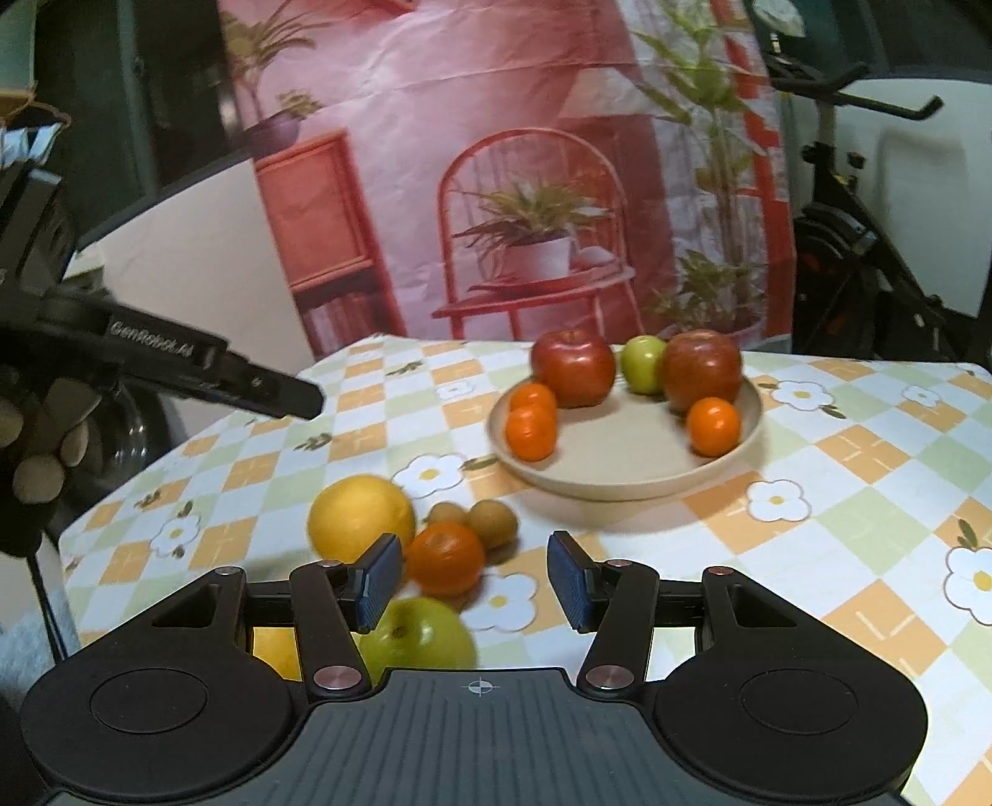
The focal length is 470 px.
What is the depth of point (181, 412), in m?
1.25
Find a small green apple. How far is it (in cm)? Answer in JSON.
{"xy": [643, 363], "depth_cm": 33.4}
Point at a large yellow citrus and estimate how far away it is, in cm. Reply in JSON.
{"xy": [361, 516], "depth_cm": 22.5}
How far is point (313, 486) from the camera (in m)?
0.36
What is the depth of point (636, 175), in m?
0.85
